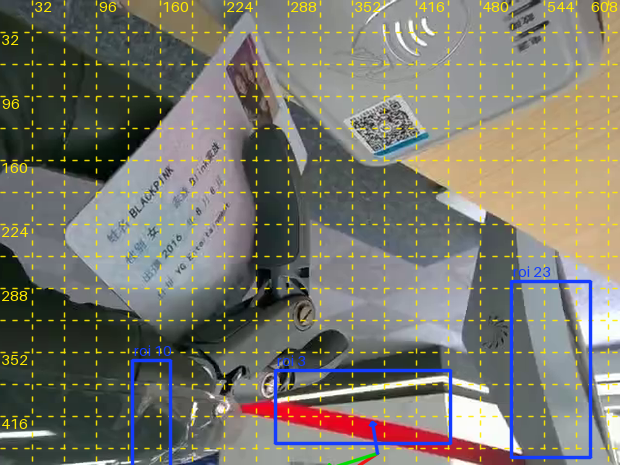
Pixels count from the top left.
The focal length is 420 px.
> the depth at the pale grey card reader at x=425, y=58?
about 0.13 meters
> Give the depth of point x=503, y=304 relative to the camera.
about 1.19 meters
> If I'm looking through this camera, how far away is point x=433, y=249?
about 1.87 meters
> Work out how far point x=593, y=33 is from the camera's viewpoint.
about 0.12 meters
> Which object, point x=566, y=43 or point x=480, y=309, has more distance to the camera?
point x=480, y=309
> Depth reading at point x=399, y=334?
about 2.96 meters
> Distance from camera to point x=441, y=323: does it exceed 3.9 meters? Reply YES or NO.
NO
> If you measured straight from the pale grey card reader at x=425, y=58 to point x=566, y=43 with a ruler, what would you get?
about 0.04 meters
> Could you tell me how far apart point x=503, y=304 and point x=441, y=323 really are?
about 1.59 meters
